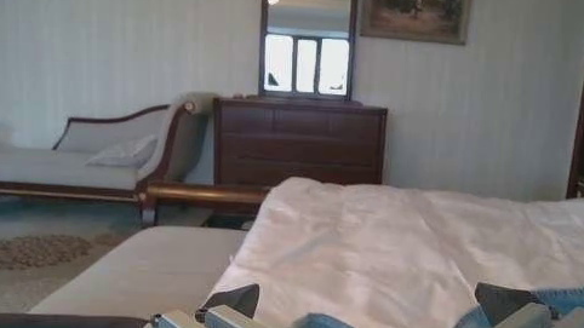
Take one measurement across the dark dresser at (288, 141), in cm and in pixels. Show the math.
Real span ≈ 113.4 cm
Endpoints: (215, 140), (383, 144)
Apparent span = √((383 - 215)² + (144 - 140)²) = 168 px
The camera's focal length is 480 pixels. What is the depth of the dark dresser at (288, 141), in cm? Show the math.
Distance = focal length · real span / apparent span = 480 · 113.4 / 168 = 324.0 cm
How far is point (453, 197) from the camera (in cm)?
168.0
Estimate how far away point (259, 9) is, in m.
3.53
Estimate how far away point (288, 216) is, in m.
1.29
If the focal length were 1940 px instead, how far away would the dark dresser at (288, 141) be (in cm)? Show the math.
Distance = focal length · real span / apparent span = 1940 · 113.4 / 168 = 1309.5 cm
